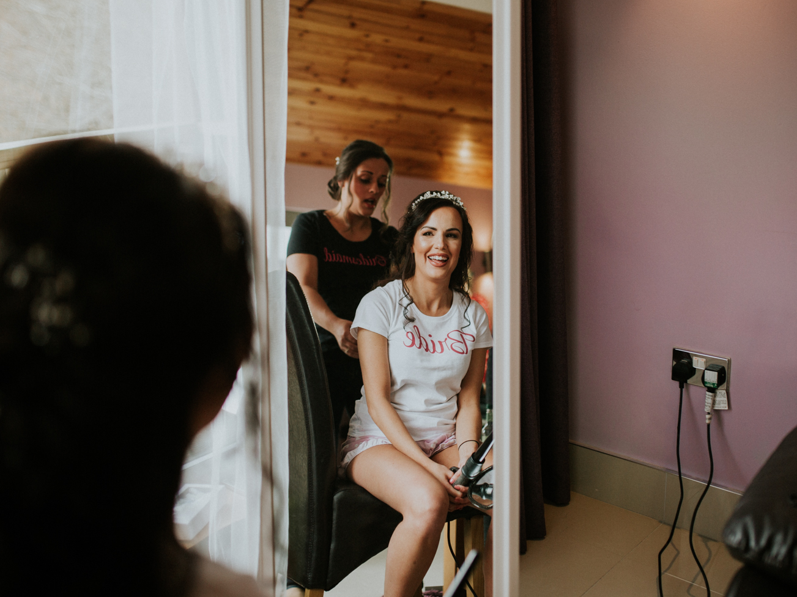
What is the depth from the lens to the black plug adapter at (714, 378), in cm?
147.4
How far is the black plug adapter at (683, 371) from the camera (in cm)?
155.4
